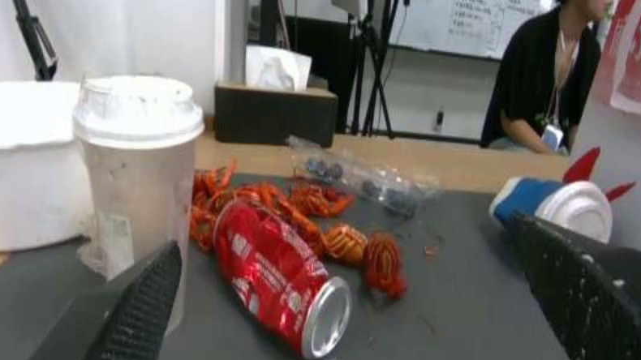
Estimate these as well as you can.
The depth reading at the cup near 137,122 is 10 inches.
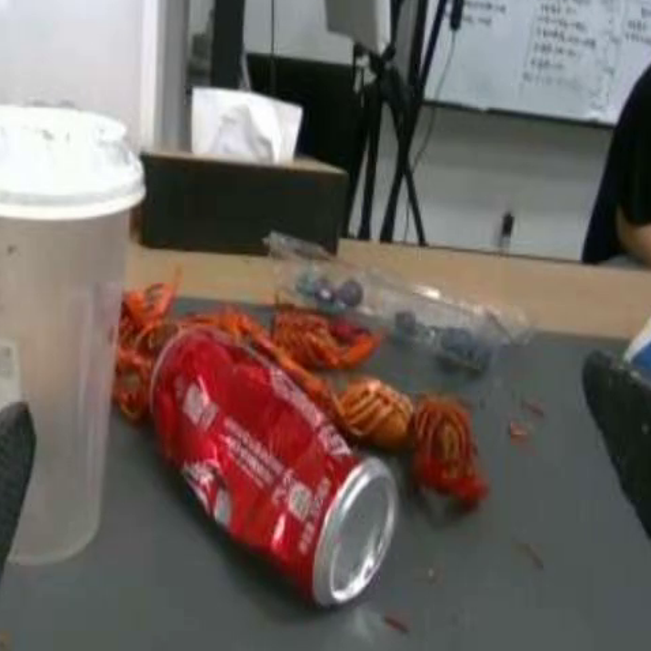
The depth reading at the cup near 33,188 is 9 inches.
